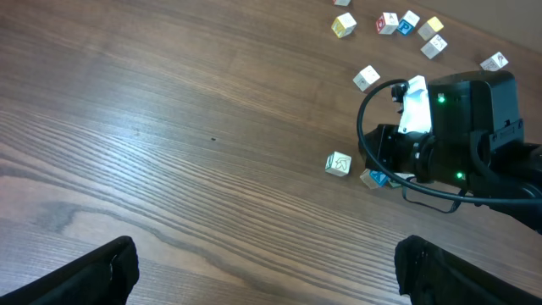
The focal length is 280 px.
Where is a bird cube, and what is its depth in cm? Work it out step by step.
Pixel: (345, 24)
Edges: (334, 31), (353, 18)
Apparent size = √((353 - 334)² + (31 - 18)²) = 23 px
Physical size ≈ 4.2 cm
Distance from the camera = focal length × physical size / apparent size = 280 × 4.2 / 23 = 51.1 cm
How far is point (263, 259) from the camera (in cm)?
40.8
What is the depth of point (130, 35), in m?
0.466
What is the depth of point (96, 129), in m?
0.415
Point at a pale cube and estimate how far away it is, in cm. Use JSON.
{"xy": [435, 46], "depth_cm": 55.1}
